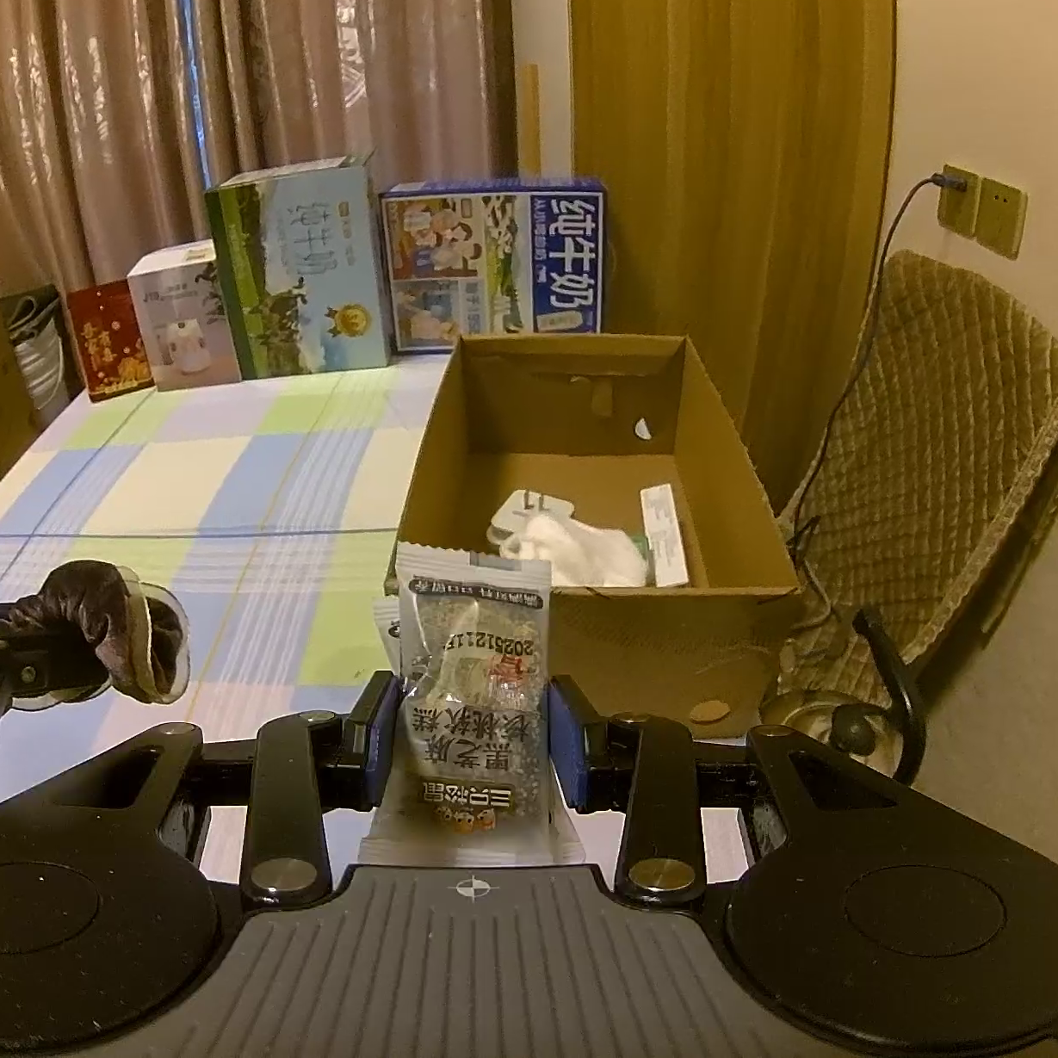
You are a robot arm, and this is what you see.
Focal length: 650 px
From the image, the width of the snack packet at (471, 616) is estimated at twenty-nine millimetres.
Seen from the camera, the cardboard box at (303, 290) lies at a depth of seven hundred forty-seven millimetres.
